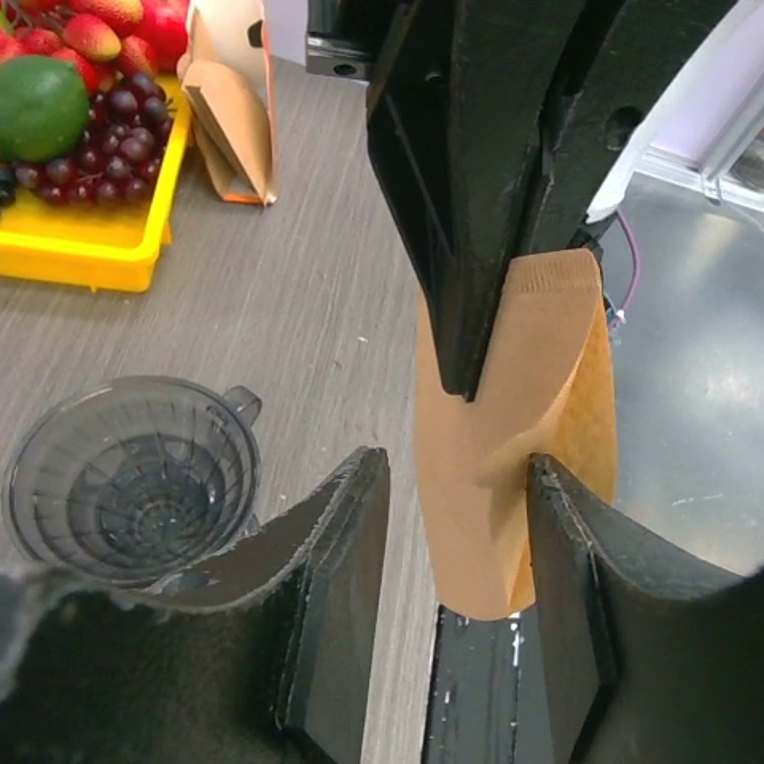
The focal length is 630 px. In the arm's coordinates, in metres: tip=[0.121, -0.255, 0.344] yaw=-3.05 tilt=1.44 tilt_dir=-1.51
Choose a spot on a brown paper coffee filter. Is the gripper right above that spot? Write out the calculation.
Brown paper coffee filter: at (543, 401)
Going straight down, the gripper lands at: (337, 663)
Error right in the picture: about 0.016 m
Error up in the picture: about 0.009 m
Picture right, in the arm's axes = (cos(yaw), sin(yaw)) = (cos(-3.05), sin(-3.05)) = (-0.996, -0.091)
Picture up, in the arm's axes = (-sin(yaw), cos(yaw)) = (0.091, -0.996)
Move = error right * picture right + error up * picture up = 0.016 * (-0.996, -0.091) + 0.009 * (0.091, -0.996) = (-0.015, -0.010) m
Goal = tip + move = (0.121, -0.255) + (-0.015, -0.010) = (0.106, -0.265) m
Length of the move = sqrt((-0.015)^2 + (-0.010)^2) = 0.018 m
Lined up (within 0.02 m)? 0.018 < 0.02, so yes
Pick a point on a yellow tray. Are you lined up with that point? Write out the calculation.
Yellow tray: at (62, 245)
Going straight down, the gripper lands at: (337, 663)
Error right in the picture: about -0.231 m
Error up in the picture: about 0.260 m
Picture right, in the arm's axes = (cos(yaw), sin(yaw)) = (cos(-3.05), sin(-3.05)) = (-0.996, -0.091)
Picture up, in the arm's axes = (-sin(yaw), cos(yaw)) = (0.091, -0.996)
Move = error right * picture right + error up * picture up = -0.231 * (-0.996, -0.091) + 0.260 * (0.091, -0.996) = (0.254, -0.238) m
Goal = tip + move = (0.121, -0.255) + (0.254, -0.238) = (0.375, -0.493) m
Length of the move = sqrt(0.254^2 + (-0.238)^2) = 0.348 m
Lined up (within 0.02 m)? 0.348 >= 0.02, so no
